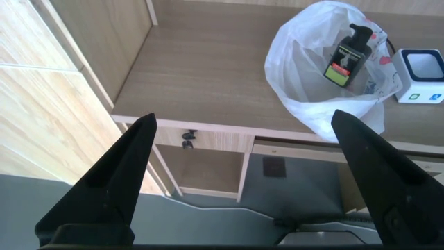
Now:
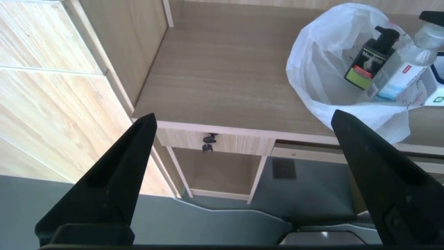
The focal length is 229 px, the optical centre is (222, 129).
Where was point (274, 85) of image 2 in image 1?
[254, 82]
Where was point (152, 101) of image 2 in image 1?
[133, 98]
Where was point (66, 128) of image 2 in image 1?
[49, 125]
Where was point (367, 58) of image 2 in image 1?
[343, 56]
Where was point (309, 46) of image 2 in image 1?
[289, 43]
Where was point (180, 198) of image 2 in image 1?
[169, 196]
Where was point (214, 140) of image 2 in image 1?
[193, 137]
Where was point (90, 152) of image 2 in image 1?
[75, 149]
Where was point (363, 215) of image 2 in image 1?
[351, 213]
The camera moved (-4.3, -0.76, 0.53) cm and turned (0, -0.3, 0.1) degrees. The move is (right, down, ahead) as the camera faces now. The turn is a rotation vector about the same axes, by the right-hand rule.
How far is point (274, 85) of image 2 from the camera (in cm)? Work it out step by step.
Same point in image 1: (254, 82)
Lens distortion: small
Corrected for the turn = (254, 82) rotated by (0, 0.3, -0.1) degrees = (255, 82)
Parallax in x = 255 - 274 = -19 px
Pixels from centre = 255 - 222 = 33 px
Depth = (focal length · move right - pixels from centre · move ahead) / parallax = (229 · (-4.3) - 33 · 0.53) / (-19) = (-984.7 - 17.49) / (-19) = -1002.19 / (-19) = 52.7 cm
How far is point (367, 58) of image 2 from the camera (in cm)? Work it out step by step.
Same point in image 1: (343, 56)
Lens distortion: small
Corrected for the turn = (343, 56) rotated by (0, 0.3, -0.1) degrees = (344, 56)
Parallax in x = 344 - 367 = -23 px
Pixels from centre = 344 - 222 = 122 px
Depth = (focal length · move right - pixels from centre · move ahead) / parallax = (229 · (-4.3) - 122 · 0.53) / (-23) = (-984.7 - 64.66) / (-23) = -1049.36 / (-23) = 45.6 cm
